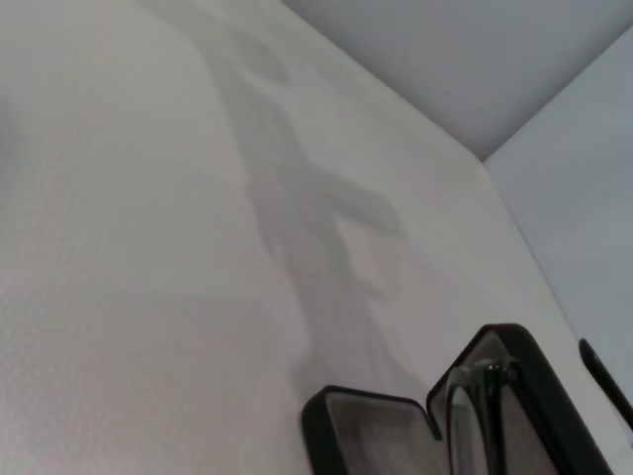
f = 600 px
please estimate depth for the case at (362, 427)
Answer:
22.6 cm
please estimate depth for the surface at (223, 219)
Answer:
26.2 cm
please estimate depth for the surface at (164, 409)
Answer:
18.0 cm
please estimate depth for the surface at (372, 411)
Answer:
23.7 cm
please estimate depth for the surface at (565, 138)
Answer:
60.8 cm
please estimate depth for the surface at (101, 20)
Answer:
29.9 cm
Camera-to-surface at (592, 168) range?
Answer:
56.9 cm
